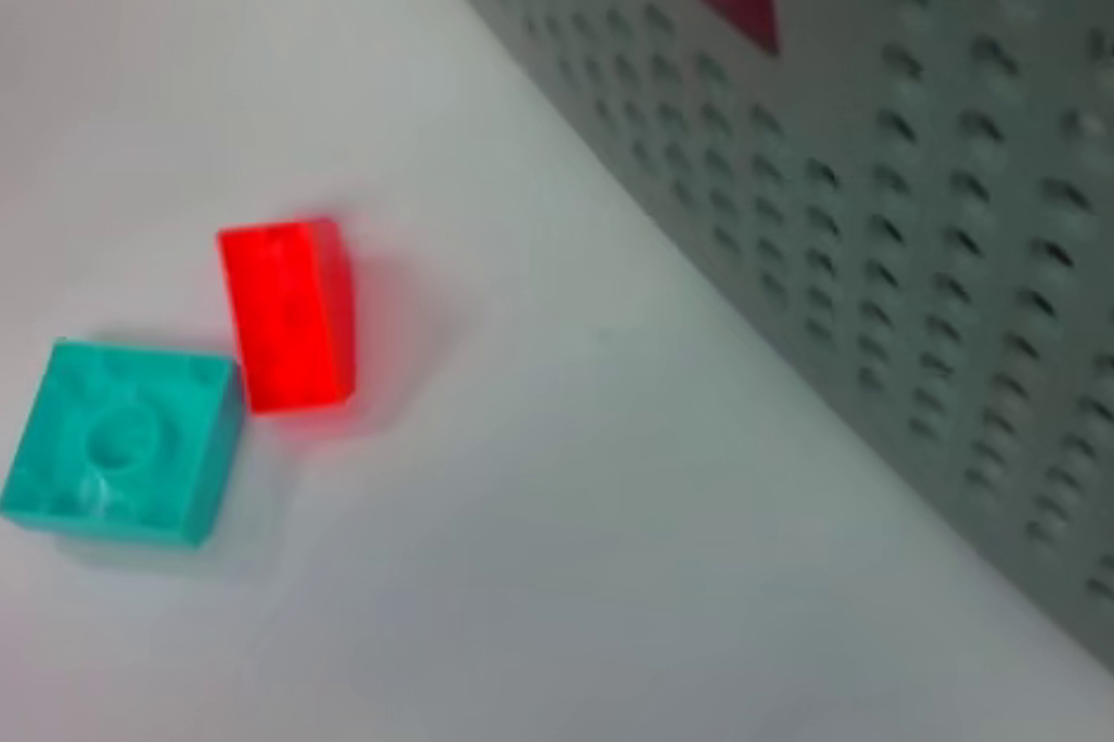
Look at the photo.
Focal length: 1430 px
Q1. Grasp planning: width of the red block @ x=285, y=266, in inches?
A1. I'd put it at 0.8 inches.

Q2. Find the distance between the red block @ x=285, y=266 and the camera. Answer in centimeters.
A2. I'd estimate 23.6 centimeters.

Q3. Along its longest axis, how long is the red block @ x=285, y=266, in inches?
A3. I'd put the red block @ x=285, y=266 at 1.2 inches.

